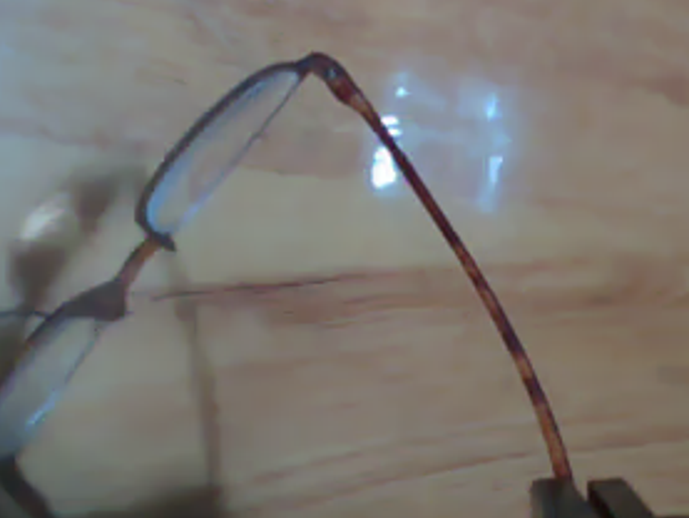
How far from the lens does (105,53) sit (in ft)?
1.162

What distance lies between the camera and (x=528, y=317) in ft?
1.628

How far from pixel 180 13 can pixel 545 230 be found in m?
0.206

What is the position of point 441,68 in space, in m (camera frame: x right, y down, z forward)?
(0.039, -0.077, 0.453)

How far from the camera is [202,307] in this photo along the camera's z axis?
0.382m

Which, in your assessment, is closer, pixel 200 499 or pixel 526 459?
pixel 200 499

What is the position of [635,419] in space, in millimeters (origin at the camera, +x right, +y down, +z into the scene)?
(145, 80, 555)

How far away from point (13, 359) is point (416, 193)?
176mm

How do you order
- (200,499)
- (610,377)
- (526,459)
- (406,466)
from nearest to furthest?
(200,499), (406,466), (526,459), (610,377)

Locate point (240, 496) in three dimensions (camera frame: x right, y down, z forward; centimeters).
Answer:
(-3.6, 8.3, 39.5)

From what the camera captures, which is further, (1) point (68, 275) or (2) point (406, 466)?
(2) point (406, 466)

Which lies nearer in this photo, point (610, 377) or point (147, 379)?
point (147, 379)

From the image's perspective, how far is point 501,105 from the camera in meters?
0.477

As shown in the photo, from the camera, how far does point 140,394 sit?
1.205 feet

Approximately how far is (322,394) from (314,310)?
32 mm

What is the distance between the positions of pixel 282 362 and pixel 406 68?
0.415ft

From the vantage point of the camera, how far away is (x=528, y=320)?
49.6 cm

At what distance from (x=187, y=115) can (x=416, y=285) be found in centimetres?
12.4

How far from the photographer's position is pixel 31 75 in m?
0.338

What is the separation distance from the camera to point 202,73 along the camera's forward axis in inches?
14.87

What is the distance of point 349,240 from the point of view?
424 mm

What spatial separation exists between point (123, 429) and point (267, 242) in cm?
8.2

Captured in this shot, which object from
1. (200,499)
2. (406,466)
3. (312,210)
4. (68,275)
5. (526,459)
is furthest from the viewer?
(526,459)
